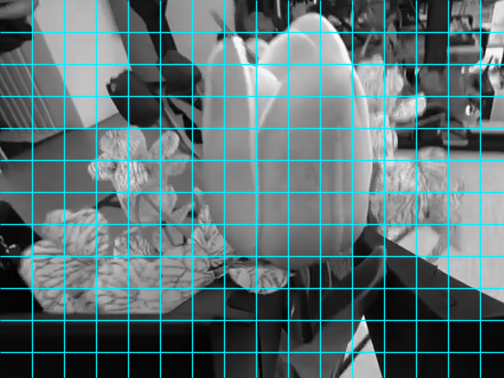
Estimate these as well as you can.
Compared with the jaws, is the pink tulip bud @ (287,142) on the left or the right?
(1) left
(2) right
(1)
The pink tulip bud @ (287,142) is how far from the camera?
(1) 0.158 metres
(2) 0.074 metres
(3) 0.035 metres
(2)
